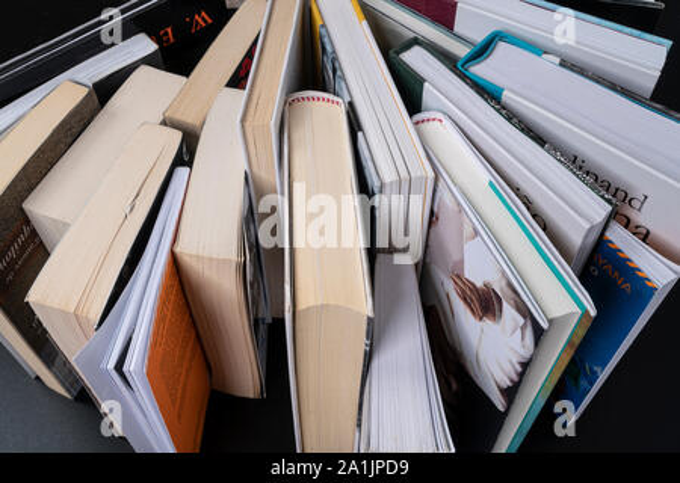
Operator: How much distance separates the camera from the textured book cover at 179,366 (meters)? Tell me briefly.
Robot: Approximately 0.441 meters.
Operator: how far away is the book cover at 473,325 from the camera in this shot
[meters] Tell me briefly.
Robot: It's 0.445 meters away.
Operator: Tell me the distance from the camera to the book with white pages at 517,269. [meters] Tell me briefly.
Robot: Its depth is about 0.410 meters.
